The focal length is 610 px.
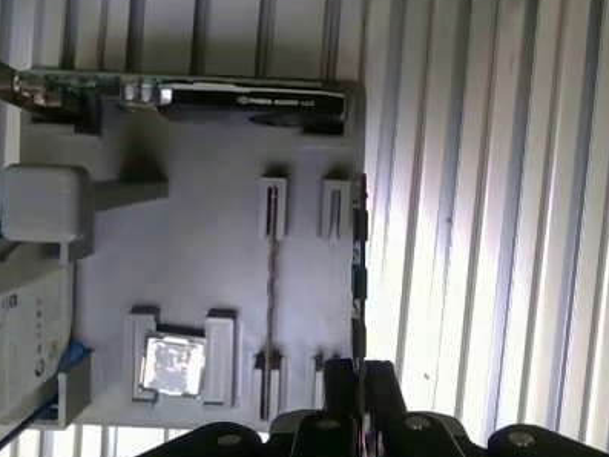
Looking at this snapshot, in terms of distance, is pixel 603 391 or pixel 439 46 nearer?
pixel 439 46

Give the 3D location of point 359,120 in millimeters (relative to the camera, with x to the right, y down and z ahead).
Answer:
(33, -64, 357)

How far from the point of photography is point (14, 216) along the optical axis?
0.750 ft

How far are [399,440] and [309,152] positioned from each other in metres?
0.25

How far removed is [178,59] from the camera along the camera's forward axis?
0.36 metres

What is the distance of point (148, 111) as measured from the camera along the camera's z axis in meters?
0.35

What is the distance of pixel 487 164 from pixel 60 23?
0.883 feet

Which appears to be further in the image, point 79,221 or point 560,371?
point 560,371

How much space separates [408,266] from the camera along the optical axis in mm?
369

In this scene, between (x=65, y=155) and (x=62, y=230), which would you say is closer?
(x=62, y=230)

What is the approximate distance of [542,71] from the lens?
0.35m

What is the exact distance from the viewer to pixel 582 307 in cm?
37.3

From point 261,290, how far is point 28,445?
7.04 inches

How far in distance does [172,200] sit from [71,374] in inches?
4.45

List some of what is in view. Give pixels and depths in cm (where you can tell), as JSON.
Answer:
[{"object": "grey holder", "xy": [210, 263], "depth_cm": 36.6}, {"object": "ram", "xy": [358, 269]}]

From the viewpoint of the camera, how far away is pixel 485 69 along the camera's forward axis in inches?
13.93

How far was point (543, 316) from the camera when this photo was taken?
1.225ft

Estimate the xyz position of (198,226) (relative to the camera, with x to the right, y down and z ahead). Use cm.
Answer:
(-6.3, -0.2, 36.3)
